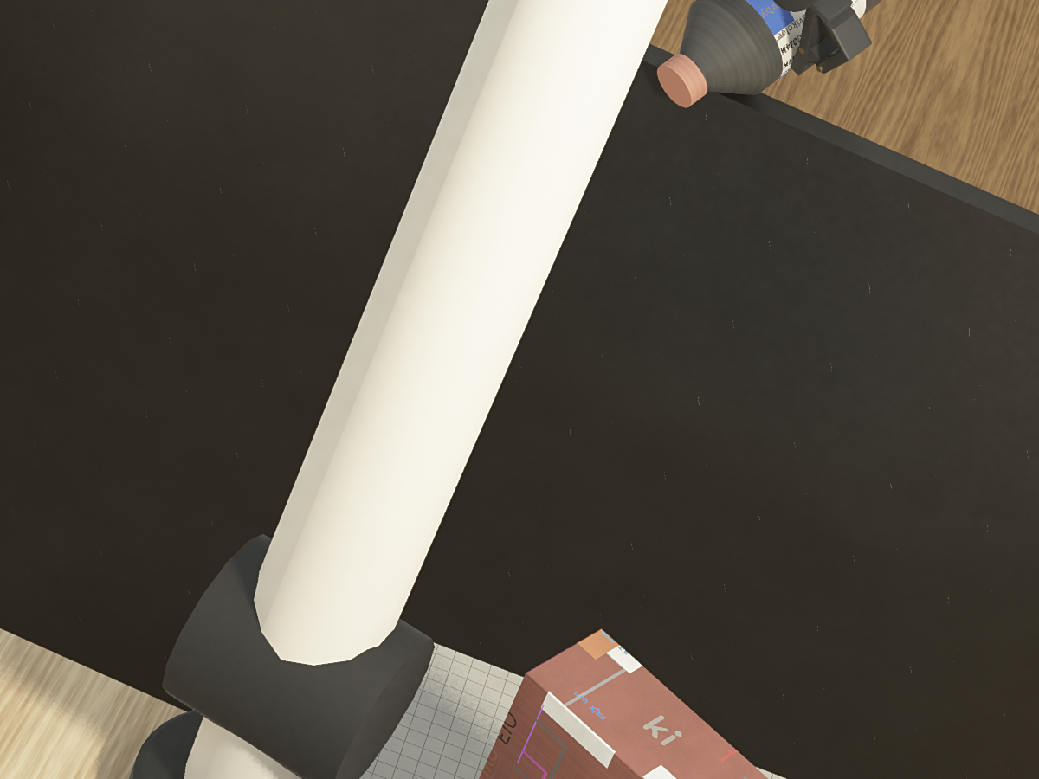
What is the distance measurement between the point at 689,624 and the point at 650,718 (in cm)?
49.7

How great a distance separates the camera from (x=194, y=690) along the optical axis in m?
2.052

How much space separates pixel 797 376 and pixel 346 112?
33.0cm

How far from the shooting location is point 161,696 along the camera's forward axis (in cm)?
269.1

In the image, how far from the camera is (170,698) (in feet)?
8.824

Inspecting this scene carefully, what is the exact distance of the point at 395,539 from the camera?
6.485ft

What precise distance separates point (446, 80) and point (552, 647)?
0.444m

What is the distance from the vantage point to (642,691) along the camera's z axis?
203.4 centimetres

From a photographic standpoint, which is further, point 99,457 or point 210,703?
point 99,457

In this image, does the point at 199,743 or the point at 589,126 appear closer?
the point at 589,126

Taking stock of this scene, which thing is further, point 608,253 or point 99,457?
point 99,457

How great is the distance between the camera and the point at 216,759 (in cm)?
209.1

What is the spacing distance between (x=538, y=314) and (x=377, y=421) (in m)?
0.482

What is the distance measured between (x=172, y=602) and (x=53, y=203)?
32.8 centimetres

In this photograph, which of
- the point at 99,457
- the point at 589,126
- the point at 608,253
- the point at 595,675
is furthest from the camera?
the point at 99,457

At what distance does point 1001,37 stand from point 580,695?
8.138ft

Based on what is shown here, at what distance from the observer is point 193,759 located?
6.941 feet

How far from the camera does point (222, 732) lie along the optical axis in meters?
2.078

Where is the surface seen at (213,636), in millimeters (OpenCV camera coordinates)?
(-166, 134, 2036)

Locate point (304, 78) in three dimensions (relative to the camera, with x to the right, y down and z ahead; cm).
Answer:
(-13.5, -19.5, 234.9)

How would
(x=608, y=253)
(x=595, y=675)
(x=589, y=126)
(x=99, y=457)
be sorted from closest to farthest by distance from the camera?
(x=589, y=126), (x=595, y=675), (x=608, y=253), (x=99, y=457)

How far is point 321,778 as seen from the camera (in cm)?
204.2

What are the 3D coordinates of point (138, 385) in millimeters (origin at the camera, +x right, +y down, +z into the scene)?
(-257, -3, 2530)
